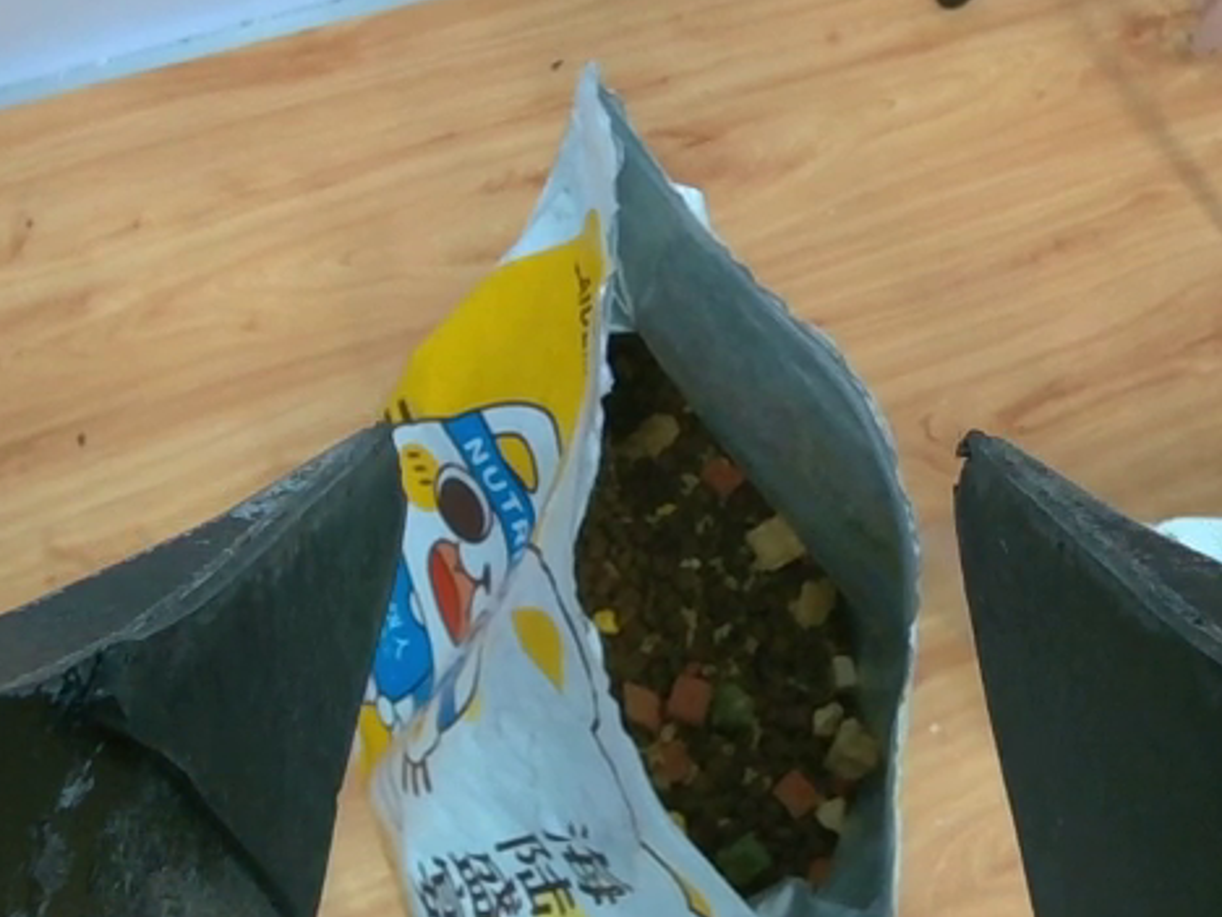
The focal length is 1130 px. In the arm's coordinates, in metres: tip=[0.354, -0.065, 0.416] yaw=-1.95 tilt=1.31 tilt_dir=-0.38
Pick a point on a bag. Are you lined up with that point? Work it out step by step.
Bag: at (533, 834)
Going straight down, the gripper lands at: (659, 685)
Gap right in the image ≈ -0.033 m
Gap up in the image ≈ -0.047 m
Image right, in the arm's axes = (cos(yaw), sin(yaw)) = (cos(-1.95), sin(-1.95)) = (-0.370, -0.929)
Image up, in the arm's axes = (-sin(yaw), cos(yaw)) = (0.929, -0.370)
Move = gap right * image right + gap up * image up = -0.033 * (-0.370, -0.929) + (-0.047) * (0.929, -0.370) = (-0.031, 0.048) m
Target = tip + move = (0.354, -0.065) + (-0.031, 0.048) = (0.323, -0.017) m
Length of the move = sqrt((-0.031)^2 + 0.048^2) = 0.057 m
Lined up (within 0.02 m)? 0.057 >= 0.02, so no
